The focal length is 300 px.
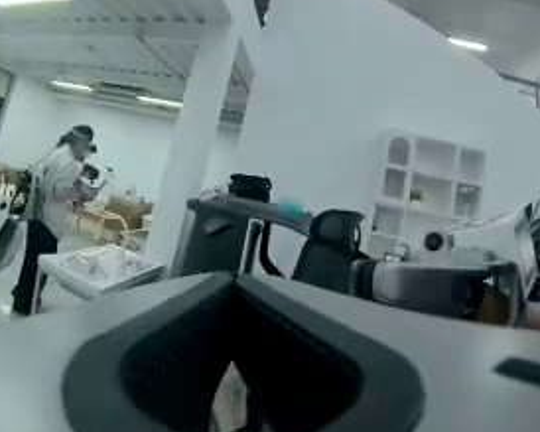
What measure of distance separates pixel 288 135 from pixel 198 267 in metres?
1.74

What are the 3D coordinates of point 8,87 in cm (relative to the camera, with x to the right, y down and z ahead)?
(-513.8, -223.9, 413.7)

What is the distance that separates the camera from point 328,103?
8.902 ft

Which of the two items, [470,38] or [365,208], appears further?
[470,38]

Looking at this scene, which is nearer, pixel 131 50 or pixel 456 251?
pixel 456 251

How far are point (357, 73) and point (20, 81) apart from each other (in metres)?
6.18

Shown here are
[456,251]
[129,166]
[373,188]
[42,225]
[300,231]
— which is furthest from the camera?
[129,166]

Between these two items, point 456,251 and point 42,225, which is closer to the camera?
point 456,251

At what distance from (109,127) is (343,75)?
16.428 feet

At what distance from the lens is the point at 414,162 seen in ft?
8.32

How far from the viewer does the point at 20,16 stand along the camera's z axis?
97.97 inches

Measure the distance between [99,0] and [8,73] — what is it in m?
4.00

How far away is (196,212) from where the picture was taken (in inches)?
61.19

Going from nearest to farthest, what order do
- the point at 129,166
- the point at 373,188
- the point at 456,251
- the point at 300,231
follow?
the point at 456,251, the point at 300,231, the point at 373,188, the point at 129,166

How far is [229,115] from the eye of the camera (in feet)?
16.94

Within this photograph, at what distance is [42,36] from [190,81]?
8.961 feet

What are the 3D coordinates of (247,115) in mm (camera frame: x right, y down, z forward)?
(-220, -1015, 2894)

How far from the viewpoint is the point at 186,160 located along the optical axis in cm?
199.9

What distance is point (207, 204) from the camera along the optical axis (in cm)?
153.6

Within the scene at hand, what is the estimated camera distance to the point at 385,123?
2616 millimetres

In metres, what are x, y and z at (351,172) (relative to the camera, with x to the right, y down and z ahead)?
(0.745, -0.373, 2.674)

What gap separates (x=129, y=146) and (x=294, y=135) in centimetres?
405.9

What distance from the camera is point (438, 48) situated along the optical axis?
254.7 cm
